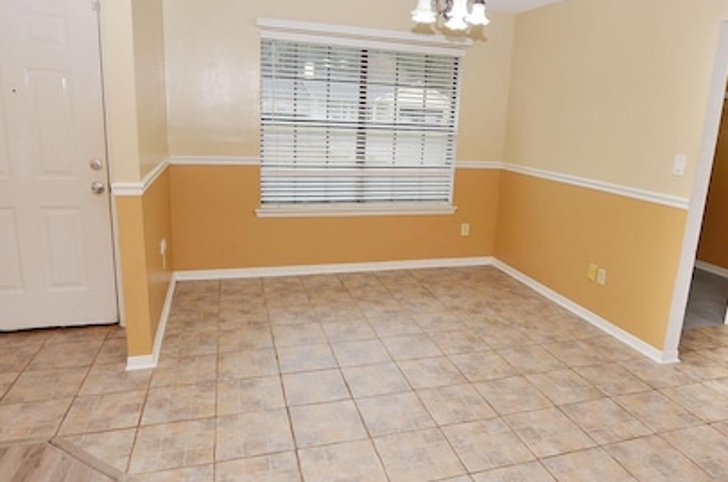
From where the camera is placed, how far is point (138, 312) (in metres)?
2.78

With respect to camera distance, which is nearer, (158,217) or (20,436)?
(20,436)

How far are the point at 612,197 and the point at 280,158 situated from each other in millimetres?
2631

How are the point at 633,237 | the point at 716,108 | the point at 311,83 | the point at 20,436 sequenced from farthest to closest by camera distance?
the point at 311,83, the point at 633,237, the point at 716,108, the point at 20,436

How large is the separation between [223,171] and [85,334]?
5.21 ft

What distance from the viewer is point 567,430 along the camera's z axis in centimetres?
239

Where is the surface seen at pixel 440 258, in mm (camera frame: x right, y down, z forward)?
(757, 165, 4788)

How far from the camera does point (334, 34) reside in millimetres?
3986

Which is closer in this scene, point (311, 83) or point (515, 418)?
point (515, 418)

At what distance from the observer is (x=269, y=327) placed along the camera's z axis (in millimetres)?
3438

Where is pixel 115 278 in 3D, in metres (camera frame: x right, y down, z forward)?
(-1.60, 0.23, 3.26)

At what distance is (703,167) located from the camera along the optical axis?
2785 mm

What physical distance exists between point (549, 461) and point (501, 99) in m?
3.36

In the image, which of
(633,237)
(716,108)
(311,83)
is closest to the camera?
(716,108)

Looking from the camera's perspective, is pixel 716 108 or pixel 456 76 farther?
pixel 456 76

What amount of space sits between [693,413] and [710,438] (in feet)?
0.71

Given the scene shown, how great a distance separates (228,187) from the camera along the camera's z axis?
13.6ft

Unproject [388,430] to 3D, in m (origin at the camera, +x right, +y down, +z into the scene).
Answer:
(0.12, 0.89, 2.37)

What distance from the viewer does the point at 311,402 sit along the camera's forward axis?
2.59 metres

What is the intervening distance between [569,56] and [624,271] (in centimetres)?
173

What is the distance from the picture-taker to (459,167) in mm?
4618

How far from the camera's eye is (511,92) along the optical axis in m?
4.52

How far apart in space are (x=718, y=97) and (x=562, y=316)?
181cm
